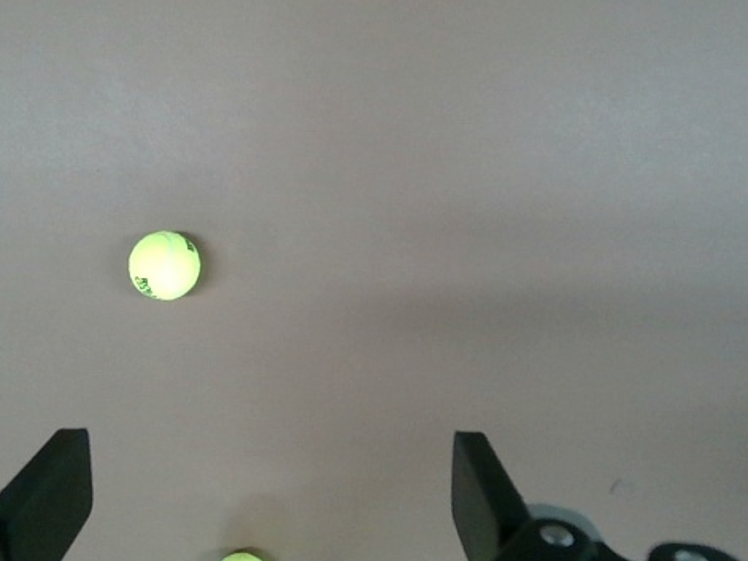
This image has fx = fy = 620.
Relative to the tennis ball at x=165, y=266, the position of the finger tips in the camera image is lower.
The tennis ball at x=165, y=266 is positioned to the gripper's left.
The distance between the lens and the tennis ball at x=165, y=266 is 59.3 centimetres.
